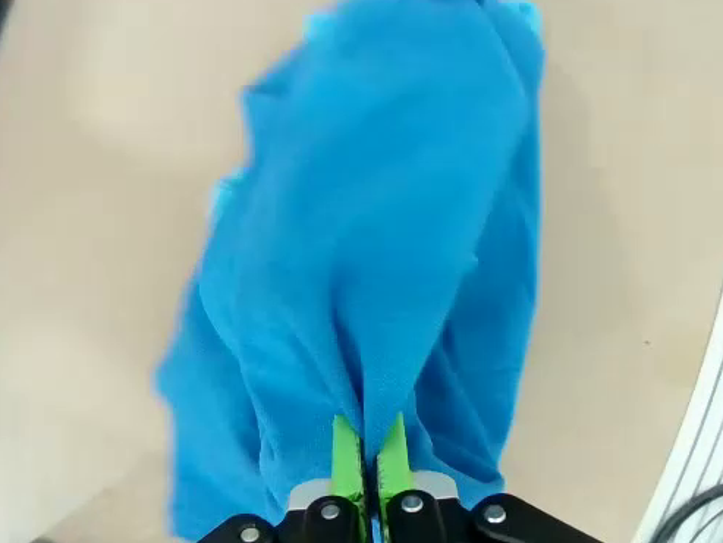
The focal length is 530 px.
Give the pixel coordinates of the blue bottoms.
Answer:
(384, 226)

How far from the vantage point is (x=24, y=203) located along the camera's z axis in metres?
0.350

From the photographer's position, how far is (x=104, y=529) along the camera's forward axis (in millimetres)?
365

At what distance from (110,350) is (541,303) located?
0.994 ft

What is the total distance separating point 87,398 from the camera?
0.357 meters

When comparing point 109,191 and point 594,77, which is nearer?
point 594,77

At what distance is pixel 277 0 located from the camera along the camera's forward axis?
0.328 meters

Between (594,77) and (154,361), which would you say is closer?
(594,77)

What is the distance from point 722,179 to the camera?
31.9cm

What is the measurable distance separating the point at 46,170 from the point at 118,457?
0.223 meters

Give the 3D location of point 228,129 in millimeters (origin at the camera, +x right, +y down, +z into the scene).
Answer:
(-89, -94, 336)

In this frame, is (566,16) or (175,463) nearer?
(566,16)

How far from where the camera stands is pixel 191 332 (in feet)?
1.037

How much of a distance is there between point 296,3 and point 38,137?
217 mm

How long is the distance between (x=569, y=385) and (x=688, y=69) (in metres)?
0.246

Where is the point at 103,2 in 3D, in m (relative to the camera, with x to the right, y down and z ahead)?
(-0.197, -0.205, 0.334)

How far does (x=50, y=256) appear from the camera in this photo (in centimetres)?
35.1

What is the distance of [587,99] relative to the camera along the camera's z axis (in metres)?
0.322
